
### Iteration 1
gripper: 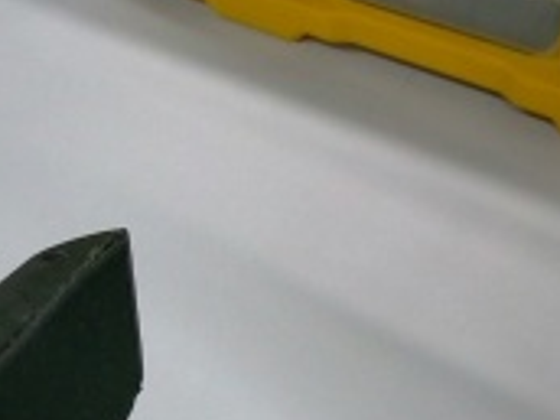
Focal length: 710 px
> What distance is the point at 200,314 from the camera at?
10 inches.

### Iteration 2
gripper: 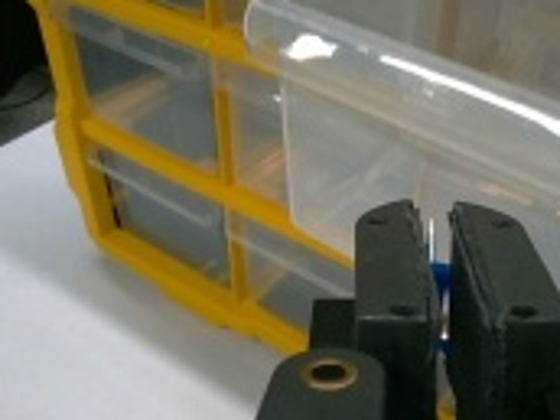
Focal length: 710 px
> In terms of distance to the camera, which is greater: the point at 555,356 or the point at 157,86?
The point at 157,86.
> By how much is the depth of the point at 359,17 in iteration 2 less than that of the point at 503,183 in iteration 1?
2 inches.
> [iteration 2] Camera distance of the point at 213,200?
16 inches.
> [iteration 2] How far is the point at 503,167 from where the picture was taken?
6 inches.
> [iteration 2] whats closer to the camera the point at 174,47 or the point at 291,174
The point at 291,174.
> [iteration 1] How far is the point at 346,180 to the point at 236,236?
2 inches.
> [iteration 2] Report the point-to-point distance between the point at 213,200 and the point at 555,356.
14 inches.
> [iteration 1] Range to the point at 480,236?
10 inches.
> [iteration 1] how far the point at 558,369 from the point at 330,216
4 inches.
